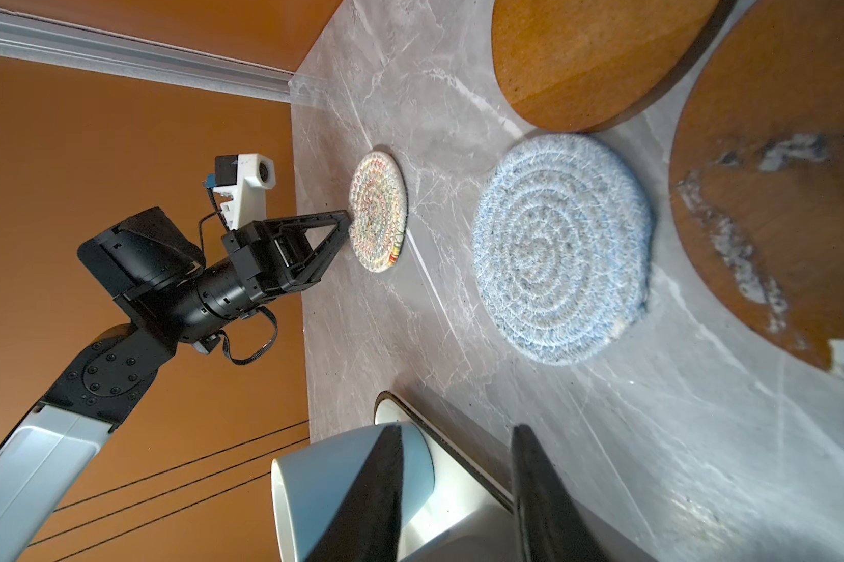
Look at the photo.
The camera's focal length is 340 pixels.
The scuffed brown wooden disc at 817,160 closer than 16 cm to the fingertips? Yes
